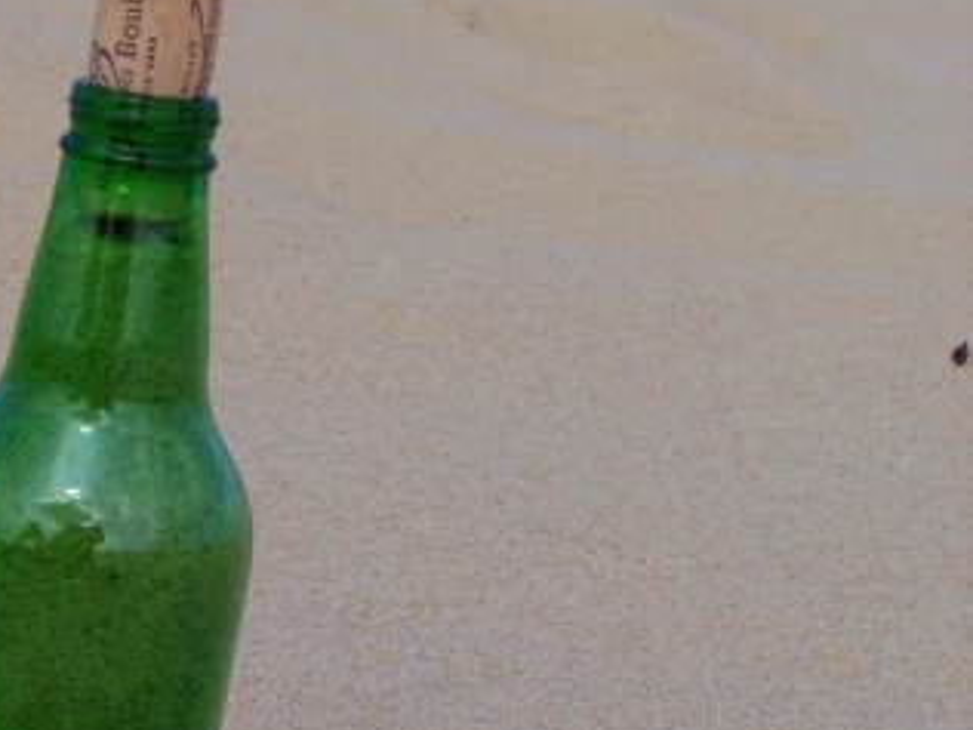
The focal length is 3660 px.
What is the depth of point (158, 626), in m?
0.708
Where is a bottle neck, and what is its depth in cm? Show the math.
Pixel: (124, 257)
Edge pixels: (103, 408), (146, 100)
Size in pixels = √((146 - 103)² + (408 - 100)²) = 311 px
Real size ≈ 5.9 cm
Depth = focal length × real size / size in pixels = 3660 × 5.9 / 311 = 69.4 cm
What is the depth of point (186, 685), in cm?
71.7
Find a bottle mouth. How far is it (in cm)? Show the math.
Pixel: (140, 130)
Edge pixels: (72, 121), (213, 140)
Size in pixels = √((213 - 72)² + (140 - 121)²) = 142 px
Real size ≈ 2.7 cm
Depth = focal length × real size / size in pixels = 3660 × 2.7 / 142 = 69.6 cm
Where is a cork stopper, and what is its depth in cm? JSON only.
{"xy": [158, 10], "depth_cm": 68.2}
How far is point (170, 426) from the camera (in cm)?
70.7
